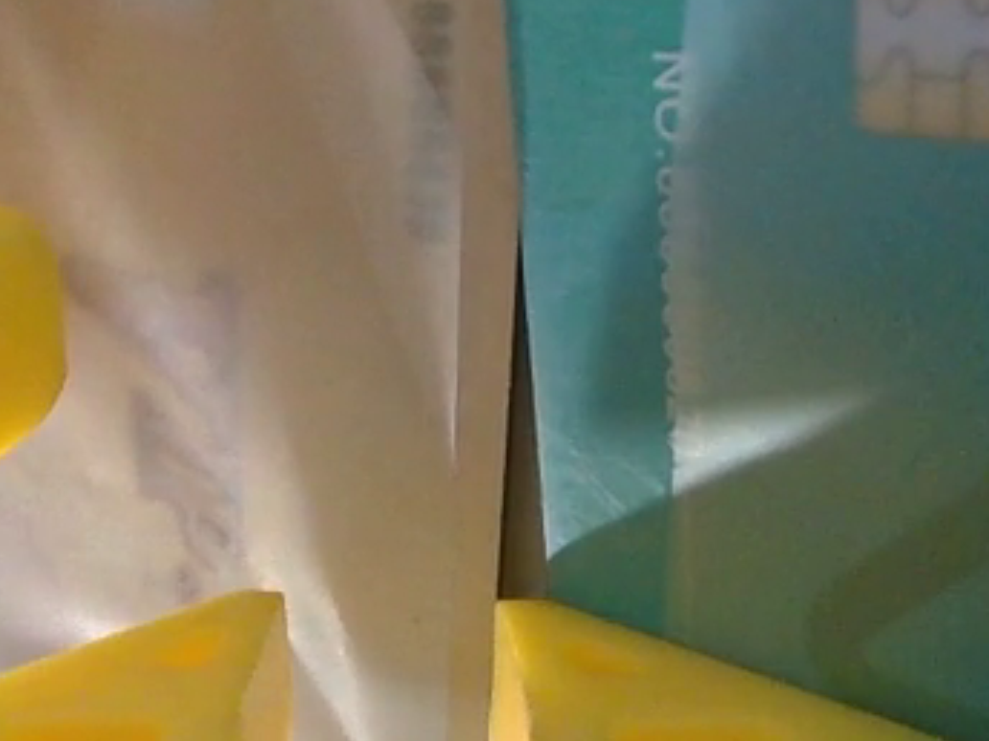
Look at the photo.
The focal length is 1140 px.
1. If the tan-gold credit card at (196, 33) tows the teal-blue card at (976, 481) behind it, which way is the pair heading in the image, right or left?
Left
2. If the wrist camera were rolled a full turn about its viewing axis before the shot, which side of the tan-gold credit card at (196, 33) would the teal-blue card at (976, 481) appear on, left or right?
Right
